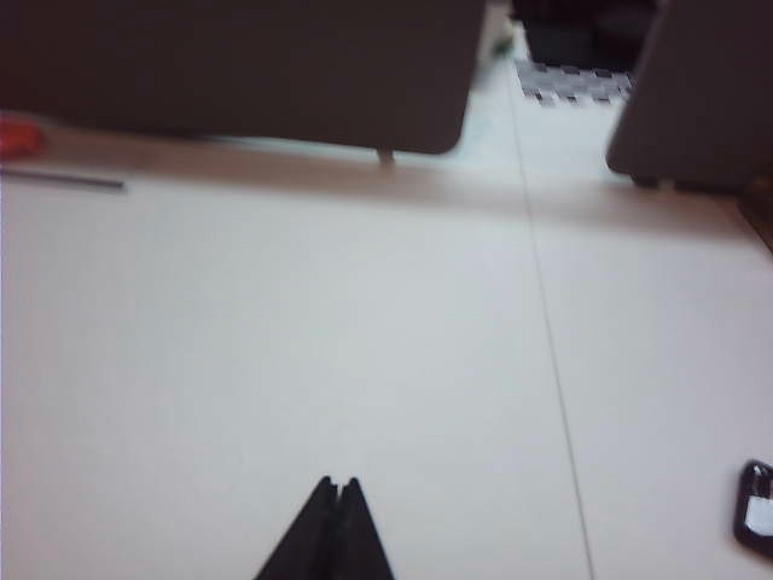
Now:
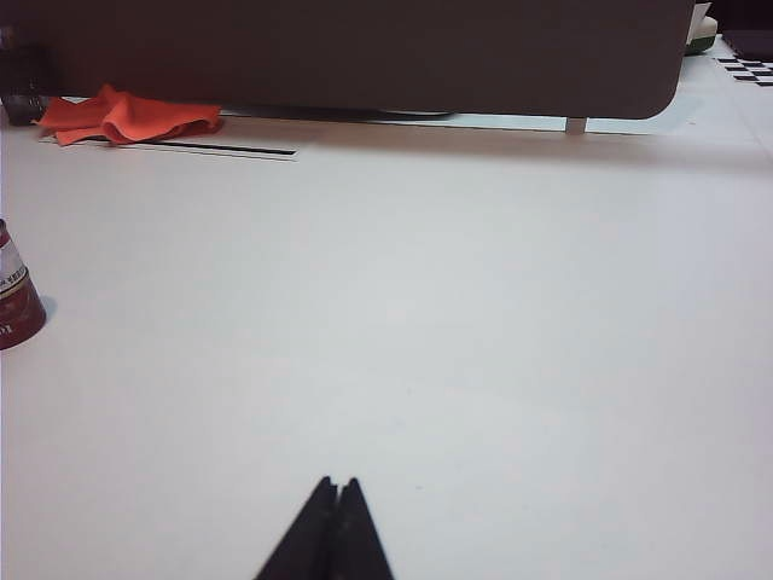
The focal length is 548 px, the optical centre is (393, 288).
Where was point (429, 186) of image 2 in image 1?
[257, 235]
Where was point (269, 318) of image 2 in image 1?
[120, 404]
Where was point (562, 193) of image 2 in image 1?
[368, 243]
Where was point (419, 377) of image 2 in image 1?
[248, 453]
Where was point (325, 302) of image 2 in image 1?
[168, 382]
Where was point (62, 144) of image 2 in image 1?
out of view
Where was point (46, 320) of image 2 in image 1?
out of view
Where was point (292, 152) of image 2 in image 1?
[120, 184]
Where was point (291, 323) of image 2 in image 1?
[140, 407]
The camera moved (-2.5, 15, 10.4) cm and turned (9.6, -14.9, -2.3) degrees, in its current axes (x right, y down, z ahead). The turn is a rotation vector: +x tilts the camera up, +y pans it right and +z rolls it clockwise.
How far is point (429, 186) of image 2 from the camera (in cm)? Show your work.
In image 1: (257, 235)
Lens distortion: small
With the camera's turn undone = (257, 235) rotated by (-9.6, 14.9, 2.3) degrees = (403, 325)
Parallax in y = 325 - 186 = 139 px
Pixels from centre = 325 - 288 = 37 px
Depth = (focal length × move down - pixels from centre × move ahead) / parallax = (548 × 15 - 37 × 10.4) / 139 = (8220 - 384.8) / 139 = 7835.2 / 139 = 56.4 cm
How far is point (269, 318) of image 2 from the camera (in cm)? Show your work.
In image 1: (120, 404)
Lens distortion: small
With the camera's turn undone = (120, 404) rotated by (-9.6, 14.9, 2.3) degrees = (267, 481)
Parallax in y = 481 - 318 = 163 px
Pixels from centre = 481 - 288 = 193 px
Depth = (focal length × move down - pixels from centre × move ahead) / parallax = (548 × 15 - 193 × 10.4) / 163 = (8220 - 2007.2) / 163 = 6212.8 / 163 = 38.1 cm
